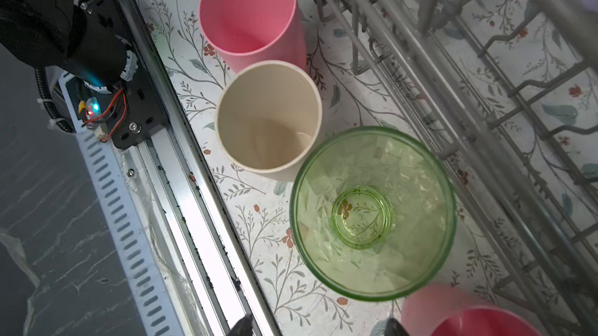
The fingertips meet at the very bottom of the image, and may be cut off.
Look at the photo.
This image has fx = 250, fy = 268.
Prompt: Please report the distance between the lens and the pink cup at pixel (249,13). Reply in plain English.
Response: About 0.234m from the camera.

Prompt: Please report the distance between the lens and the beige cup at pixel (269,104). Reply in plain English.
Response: About 0.226m from the camera.

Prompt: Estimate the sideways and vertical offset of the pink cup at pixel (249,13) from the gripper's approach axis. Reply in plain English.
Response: It's 0.067m to the left and 0.120m up in the gripper's frame.

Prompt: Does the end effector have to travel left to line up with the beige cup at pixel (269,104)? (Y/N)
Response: Y

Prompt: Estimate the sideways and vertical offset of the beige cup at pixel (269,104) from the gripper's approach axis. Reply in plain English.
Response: Shift 0.047m to the left and 0.051m up.

